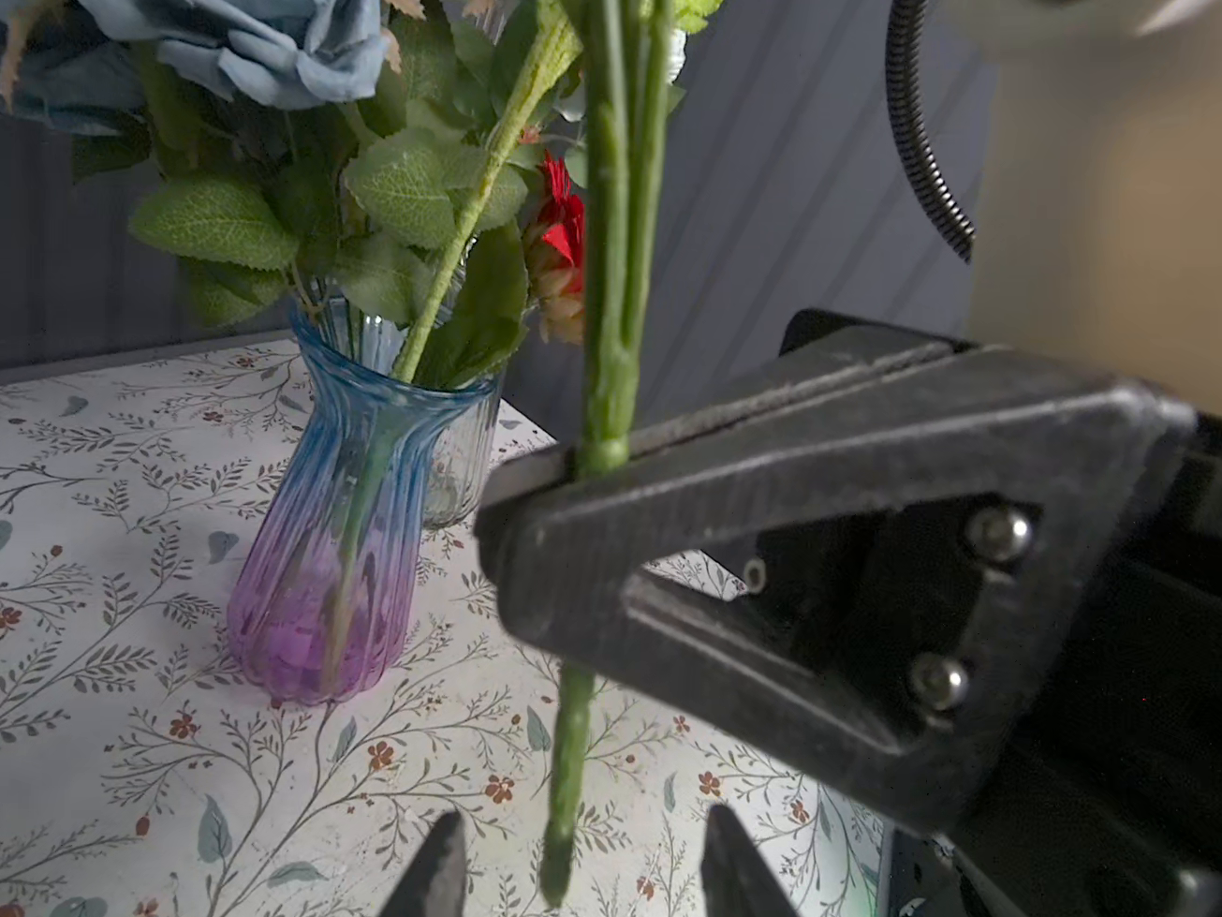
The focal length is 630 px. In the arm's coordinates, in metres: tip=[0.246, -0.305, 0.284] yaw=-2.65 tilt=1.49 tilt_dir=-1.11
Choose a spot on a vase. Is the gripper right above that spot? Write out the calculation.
Vase: pixel (321, 600)
Where the gripper would land: (576, 846)
Error right in the picture ≈ -0.074 m
Error up in the picture ≈ 0.203 m
Picture right, in the arm's axes = (cos(yaw), sin(yaw)) = (cos(-2.65), sin(-2.65)) = (-0.882, -0.472)
Picture up, in the arm's axes = (-sin(yaw), cos(yaw)) = (0.472, -0.882)
Move = error right * picture right + error up * picture up = -0.074 * (-0.882, -0.472) + 0.203 * (0.472, -0.882) = (0.161, -0.144) m
Goal = tip + move = (0.246, -0.305) + (0.161, -0.144) = (0.407, -0.449) m
Distance to move = sqrt(0.161^2 + (-0.144)^2) = 0.216 m
Lined up (within 0.02 m)? 0.216 >= 0.02, so no
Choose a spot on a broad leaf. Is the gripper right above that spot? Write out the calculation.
Broad leaf: pixel (202, 217)
Where the gripper would land: (576, 846)
Error right in the picture ≈ -0.134 m
Error up in the picture ≈ 0.167 m
Picture right, in the arm's axes = (cos(yaw), sin(yaw)) = (cos(-2.65), sin(-2.65)) = (-0.882, -0.472)
Picture up, in the arm's axes = (-sin(yaw), cos(yaw)) = (0.472, -0.882)
Move = error right * picture right + error up * picture up = -0.134 * (-0.882, -0.472) + 0.167 * (0.472, -0.882) = (0.197, -0.084) m
Goal = tip + move = (0.246, -0.305) + (0.197, -0.084) = (0.443, -0.389) m
Distance to move = sqrt(0.197^2 + (-0.084)^2) = 0.214 m
Lined up (within 0.02 m)? 0.214 >= 0.02, so no
